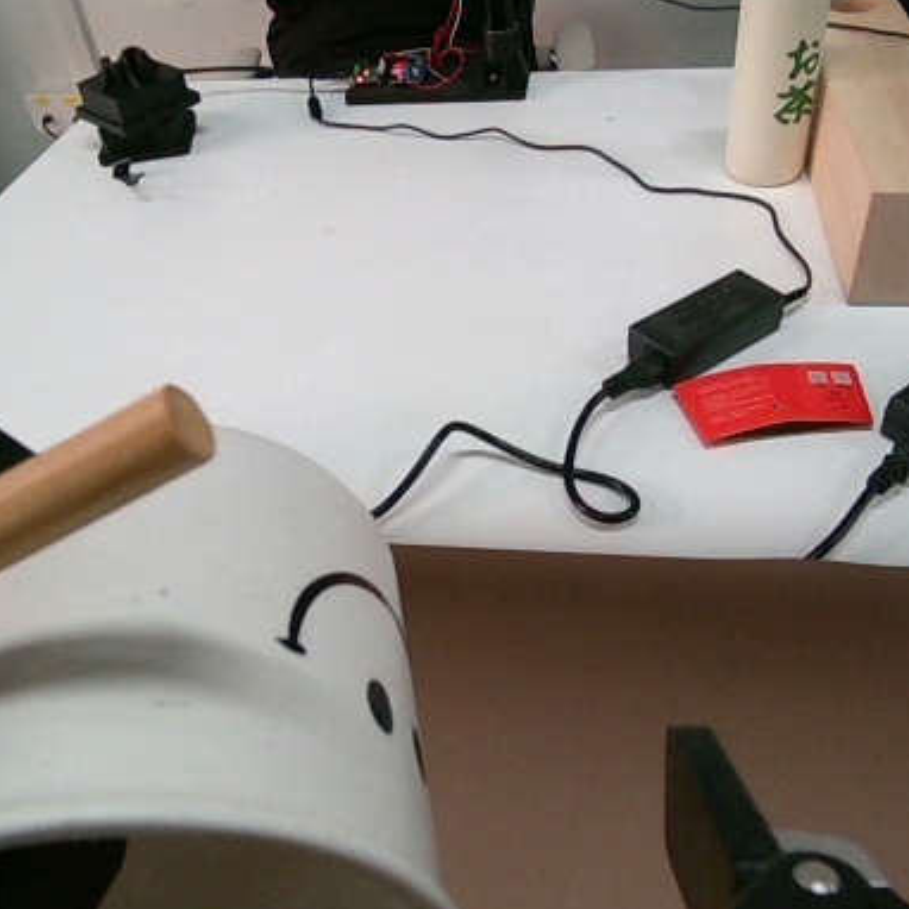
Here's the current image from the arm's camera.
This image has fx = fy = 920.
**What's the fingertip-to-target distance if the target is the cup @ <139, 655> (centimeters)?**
~6.4 cm

